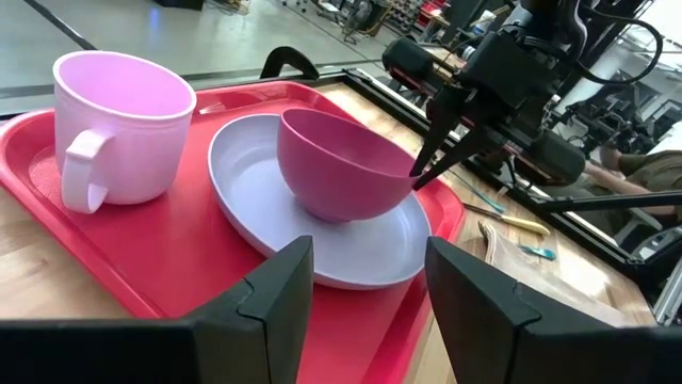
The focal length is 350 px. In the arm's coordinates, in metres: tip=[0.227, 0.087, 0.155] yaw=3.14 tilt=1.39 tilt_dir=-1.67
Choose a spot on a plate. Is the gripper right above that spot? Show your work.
Plate: pixel (368, 251)
Spot straight below the gripper: below the picture
Gap right in the picture ~ 0.086 m
Gap up in the picture ~ 0.194 m
Picture right, in the arm's axes = (cos(yaw), sin(yaw)) = (cos(3.14), sin(3.14)) = (-1.000, 0.002)
Picture up, in the arm's axes = (-sin(yaw), cos(yaw)) = (-0.002, -1.000)
Move = gap right * picture right + gap up * picture up = 0.086 * (-1.000, 0.002) + 0.194 * (-0.002, -1.000) = (-0.086, -0.194) m
Goal = tip + move = (0.227, 0.087) + (-0.086, -0.194) = (0.141, -0.107) m
Distance to move = sqrt((-0.086)**2 + (-0.194)**2) = 0.212 m
Lined up (within 0.02 m)? 0.212 >= 0.02, so no
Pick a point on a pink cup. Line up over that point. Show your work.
Pink cup: pixel (126, 101)
Spot straight below the gripper: below the picture
Gap right in the picture ~ -0.166 m
Gap up in the picture ~ 0.195 m
Picture right, in the arm's axes = (cos(yaw), sin(yaw)) = (cos(3.14), sin(3.14)) = (-1.000, 0.002)
Picture up, in the arm's axes = (-sin(yaw), cos(yaw)) = (-0.002, -1.000)
Move = gap right * picture right + gap up * picture up = -0.166 * (-1.000, 0.002) + 0.195 * (-0.002, -1.000) = (0.166, -0.195) m
Goal = tip + move = (0.227, 0.087) + (0.166, -0.195) = (0.393, -0.108) m
Distance to move = sqrt(0.166**2 + (-0.195)**2) = 0.256 m
Lined up before the move (within 0.02 m)? 0.256 >= 0.02, so no
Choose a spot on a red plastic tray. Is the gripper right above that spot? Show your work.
Red plastic tray: pixel (162, 250)
Spot straight below the gripper: below the picture
Gap right in the picture ~ -0.092 m
Gap up in the picture ~ 0.118 m
Picture right, in the arm's axes = (cos(yaw), sin(yaw)) = (cos(3.14), sin(3.14)) = (-1.000, 0.002)
Picture up, in the arm's axes = (-sin(yaw), cos(yaw)) = (-0.002, -1.000)
Move = gap right * picture right + gap up * picture up = -0.092 * (-1.000, 0.002) + 0.118 * (-0.002, -1.000) = (0.092, -0.118) m
Goal = tip + move = (0.227, 0.087) + (0.092, -0.118) = (0.319, -0.031) m
Distance to move = sqrt(0.092**2 + (-0.118)**2) = 0.150 m
Lined up (within 0.02 m)? 0.150 >= 0.02, so no
